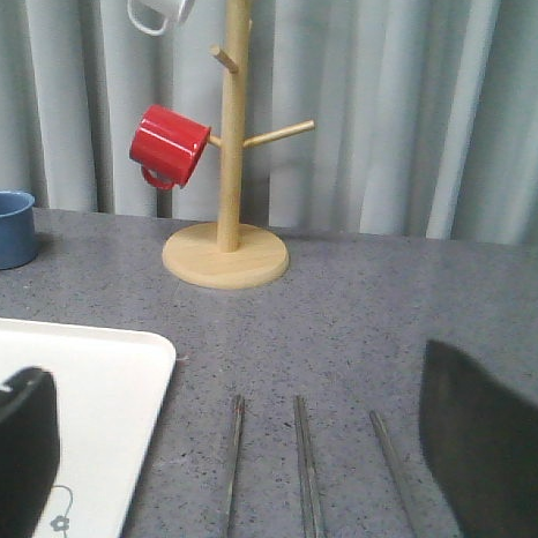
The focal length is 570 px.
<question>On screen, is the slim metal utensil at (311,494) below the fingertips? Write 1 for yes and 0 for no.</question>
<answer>1.</answer>
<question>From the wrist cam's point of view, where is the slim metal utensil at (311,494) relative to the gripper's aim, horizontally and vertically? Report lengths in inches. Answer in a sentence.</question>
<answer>Jog 1.9 in right and 8.6 in down.</answer>
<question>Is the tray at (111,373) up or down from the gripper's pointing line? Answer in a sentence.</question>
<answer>Go down.</answer>
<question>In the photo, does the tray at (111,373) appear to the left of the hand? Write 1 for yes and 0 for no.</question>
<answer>1</answer>
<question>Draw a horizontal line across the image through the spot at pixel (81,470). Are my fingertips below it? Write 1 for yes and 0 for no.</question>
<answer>0.</answer>
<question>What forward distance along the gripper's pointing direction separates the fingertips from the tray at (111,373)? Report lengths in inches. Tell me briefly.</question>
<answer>Approximately 12.3 in.</answer>
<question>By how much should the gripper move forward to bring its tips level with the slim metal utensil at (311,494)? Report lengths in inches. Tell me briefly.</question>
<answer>Roughly 8.0 in.</answer>
